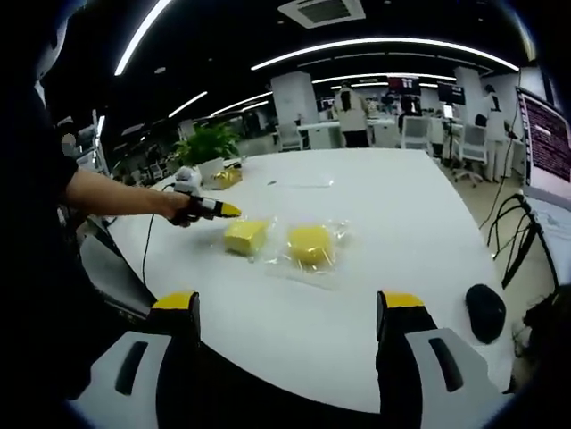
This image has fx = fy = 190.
**Question:** Could you tell me whether the squarish yellow silicone block at pixel (244,236) would fit into a gap 0.2 metres wide?
1: No
2: Yes
**Answer:** 2: Yes

**Question:** How broad is the round yellow silicone block at pixel (310,241)?
1: 0.362 metres
2: 0.214 metres
3: 0.127 metres
4: 0.075 metres
**Answer:** 4: 0.075 metres

**Question:** Along the viewing direction, how far away is the squarish yellow silicone block at pixel (244,236)?
1: 0.576 metres
2: 0.385 metres
**Answer:** 2: 0.385 metres

